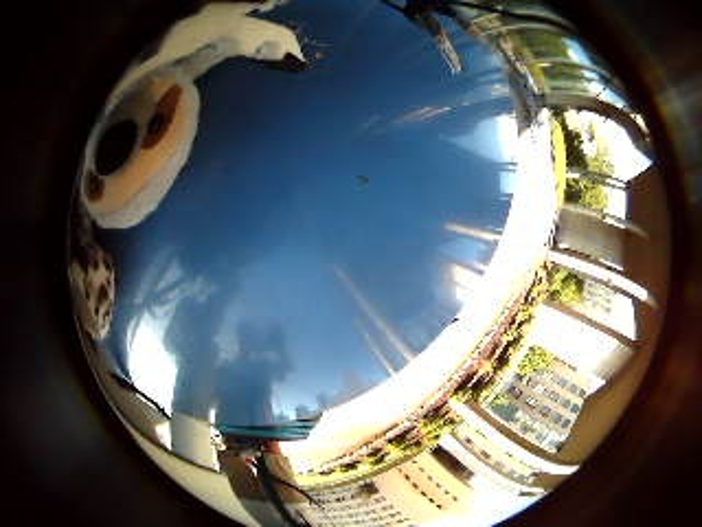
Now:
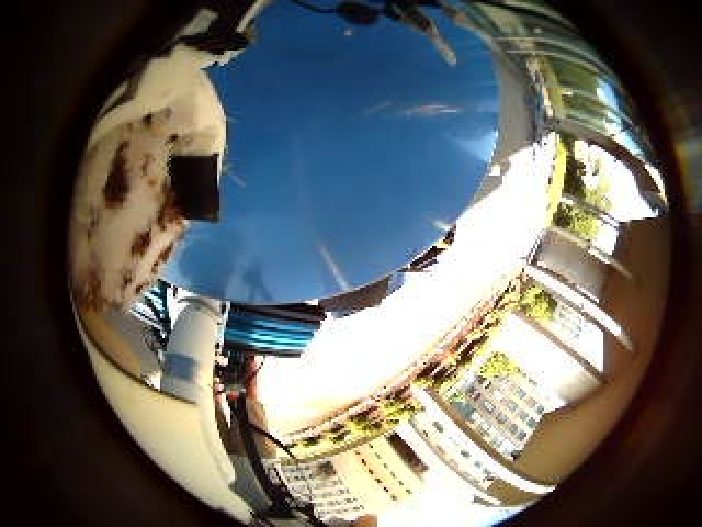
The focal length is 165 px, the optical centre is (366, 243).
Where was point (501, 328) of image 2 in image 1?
[534, 321]
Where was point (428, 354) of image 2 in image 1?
[463, 366]
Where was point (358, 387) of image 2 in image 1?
[393, 412]
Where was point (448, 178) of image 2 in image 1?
[473, 215]
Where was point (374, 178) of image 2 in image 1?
[315, 286]
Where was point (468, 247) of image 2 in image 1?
hidden
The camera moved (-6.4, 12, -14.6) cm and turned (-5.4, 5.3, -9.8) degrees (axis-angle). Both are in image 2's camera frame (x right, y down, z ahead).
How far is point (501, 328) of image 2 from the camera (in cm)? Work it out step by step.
Same point in image 1: (534, 321)
Lens distortion: too large to triangulate
Depth ≈ 429.2 cm
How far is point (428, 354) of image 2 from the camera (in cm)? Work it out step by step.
Same point in image 1: (463, 366)
Lens distortion: too large to triangulate
Depth ≈ 343.7 cm
